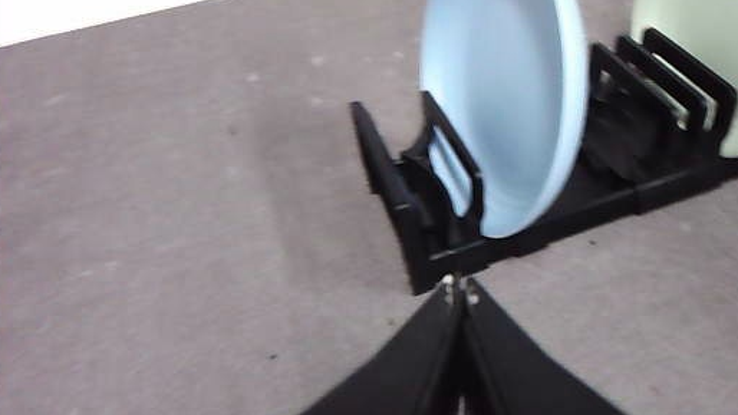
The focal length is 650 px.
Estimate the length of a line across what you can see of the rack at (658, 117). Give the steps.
True size: about 13.4 cm
Edge pixels: (621, 36), (663, 206)
Apparent size = sqrt((663 - 621)^2 + (206 - 36)^2) = 175 px
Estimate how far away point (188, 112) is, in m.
0.587
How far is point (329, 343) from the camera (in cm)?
39.5
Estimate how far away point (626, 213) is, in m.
0.451
